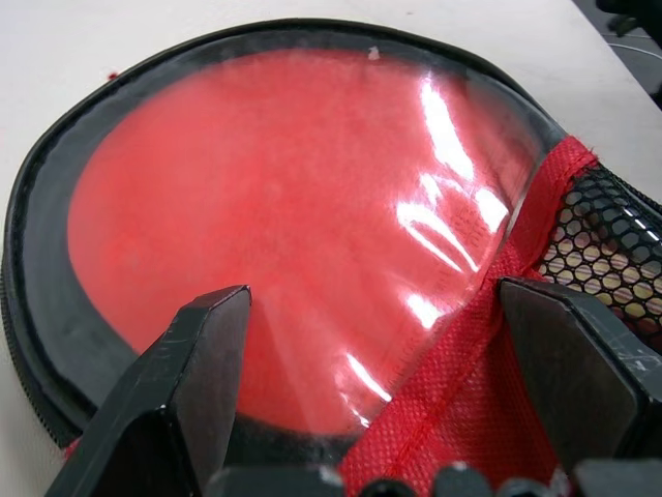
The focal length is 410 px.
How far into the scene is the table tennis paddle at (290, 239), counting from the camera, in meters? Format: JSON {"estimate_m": 0.127}
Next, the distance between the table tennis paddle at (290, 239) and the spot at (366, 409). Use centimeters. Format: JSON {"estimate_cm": 5.5}
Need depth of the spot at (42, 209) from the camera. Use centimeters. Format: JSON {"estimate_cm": 13.1}
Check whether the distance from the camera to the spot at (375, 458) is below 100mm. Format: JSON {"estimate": true}
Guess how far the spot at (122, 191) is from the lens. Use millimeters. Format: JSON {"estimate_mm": 139}
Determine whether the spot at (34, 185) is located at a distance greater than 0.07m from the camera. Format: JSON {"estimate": true}
